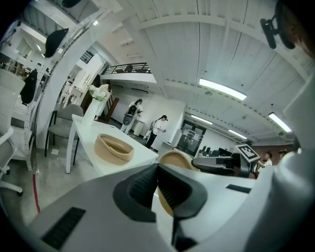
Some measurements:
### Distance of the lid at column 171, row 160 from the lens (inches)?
9.7 inches

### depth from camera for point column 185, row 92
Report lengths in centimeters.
290.0 centimeters

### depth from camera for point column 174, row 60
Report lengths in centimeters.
170.1 centimeters

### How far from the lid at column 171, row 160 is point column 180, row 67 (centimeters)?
248.5 centimeters

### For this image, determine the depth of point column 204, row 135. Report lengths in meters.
4.532 meters

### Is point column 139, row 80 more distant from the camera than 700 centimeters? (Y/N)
N

